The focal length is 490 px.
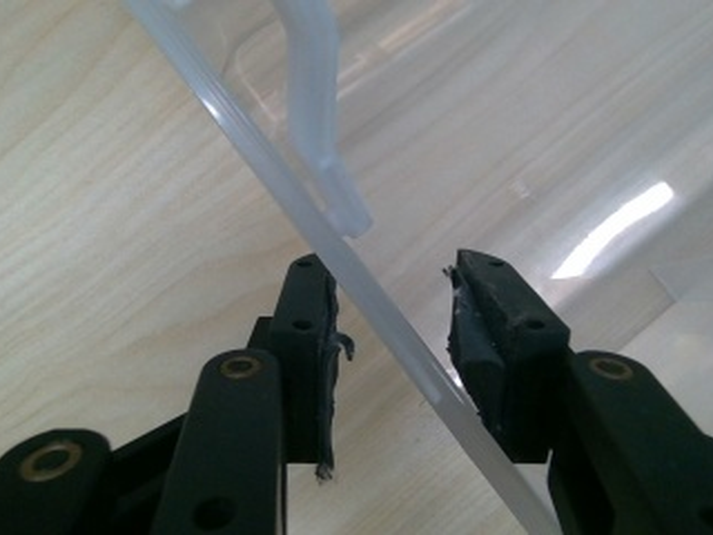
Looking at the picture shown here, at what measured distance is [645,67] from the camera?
0.190m

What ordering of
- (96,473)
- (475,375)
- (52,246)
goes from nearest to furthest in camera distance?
1. (96,473)
2. (475,375)
3. (52,246)

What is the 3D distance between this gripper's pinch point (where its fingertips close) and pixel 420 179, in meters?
0.079

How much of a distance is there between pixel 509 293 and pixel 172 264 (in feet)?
0.411

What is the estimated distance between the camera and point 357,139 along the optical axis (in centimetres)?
18.1

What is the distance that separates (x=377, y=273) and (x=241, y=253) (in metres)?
0.049

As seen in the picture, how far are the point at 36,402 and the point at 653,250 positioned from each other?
9.03 inches

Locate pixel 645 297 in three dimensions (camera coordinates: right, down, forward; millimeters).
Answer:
(108, 11, 180)

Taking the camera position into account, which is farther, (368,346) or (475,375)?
(368,346)

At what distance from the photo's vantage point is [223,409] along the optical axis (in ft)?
0.212

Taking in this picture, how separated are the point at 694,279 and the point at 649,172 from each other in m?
0.044

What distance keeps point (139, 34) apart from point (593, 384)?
0.630 feet

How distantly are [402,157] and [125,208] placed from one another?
0.103 m

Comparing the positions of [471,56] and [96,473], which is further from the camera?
[471,56]

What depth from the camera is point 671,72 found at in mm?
190

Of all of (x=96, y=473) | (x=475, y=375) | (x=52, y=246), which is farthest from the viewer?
(x=52, y=246)

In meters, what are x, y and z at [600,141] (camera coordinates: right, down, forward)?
(0.094, -0.048, 0.185)

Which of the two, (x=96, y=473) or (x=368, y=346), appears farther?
(x=368, y=346)

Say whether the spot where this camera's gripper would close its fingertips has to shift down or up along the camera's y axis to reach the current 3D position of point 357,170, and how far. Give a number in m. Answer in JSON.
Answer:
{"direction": "up", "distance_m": 0.043}

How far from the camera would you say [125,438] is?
0.165m

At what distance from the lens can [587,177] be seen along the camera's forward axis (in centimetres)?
18.4

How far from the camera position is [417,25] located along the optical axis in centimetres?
18.7

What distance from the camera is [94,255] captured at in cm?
17.1

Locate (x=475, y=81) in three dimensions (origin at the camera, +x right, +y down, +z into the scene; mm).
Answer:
(46, -72, 186)

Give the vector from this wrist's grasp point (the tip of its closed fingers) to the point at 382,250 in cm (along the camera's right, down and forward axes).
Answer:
(0.0, -1.4, 6.3)

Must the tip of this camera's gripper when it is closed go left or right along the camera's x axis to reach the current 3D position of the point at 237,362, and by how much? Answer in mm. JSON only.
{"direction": "left", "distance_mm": 28}

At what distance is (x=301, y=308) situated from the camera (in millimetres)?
86
